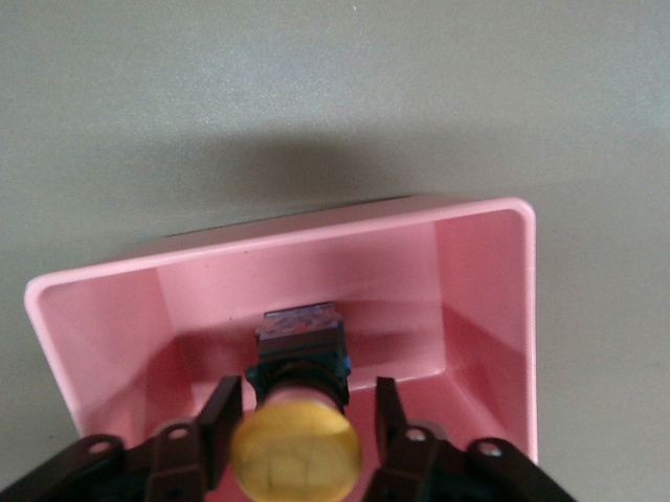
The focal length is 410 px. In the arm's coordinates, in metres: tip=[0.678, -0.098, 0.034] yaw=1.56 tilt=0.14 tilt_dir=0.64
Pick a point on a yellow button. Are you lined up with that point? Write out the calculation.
Yellow button: at (296, 449)
Where the gripper would land: (308, 357)
Offset right in the image ≈ -0.004 m
Offset up in the image ≈ 0.018 m, after correcting for the viewing angle (in raw pixels, the point is below the landing spot)
Image right, in the arm's axes = (cos(yaw), sin(yaw)) = (cos(1.56), sin(1.56)) = (0.011, 1.000)
Image up, in the arm's axes = (-sin(yaw), cos(yaw)) = (-1.000, 0.011)
Move = offset right × image right + offset up × image up = -0.004 × (0.011, 1.000) + 0.018 × (-1.000, 0.011) = (-0.018, -0.004) m
Target = tip + move = (0.678, -0.098) + (-0.018, -0.004) = (0.660, -0.102) m
Distance to move = √((-0.018)² + (-0.004)²) = 0.018 m
Lined up (within 0.02 m)? 0.018 < 0.02, so yes
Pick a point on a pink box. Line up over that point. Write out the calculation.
Pink box: at (426, 276)
Where the gripper would land: (308, 357)
Offset right in the image ≈ 0.059 m
Offset up in the image ≈ 0.039 m
Image right, in the arm's axes = (cos(yaw), sin(yaw)) = (cos(1.56), sin(1.56)) = (0.011, 1.000)
Image up, in the arm's axes = (-sin(yaw), cos(yaw)) = (-1.000, 0.011)
Move = offset right × image right + offset up × image up = 0.059 × (0.011, 1.000) + 0.039 × (-1.000, 0.011) = (-0.038, 0.059) m
Target = tip + move = (0.678, -0.098) + (-0.038, 0.059) = (0.640, -0.039) m
Distance to move = √((-0.038)² + 0.059²) = 0.070 m
Already lined up (within 0.02 m)? 0.070 ≥ 0.02, so no
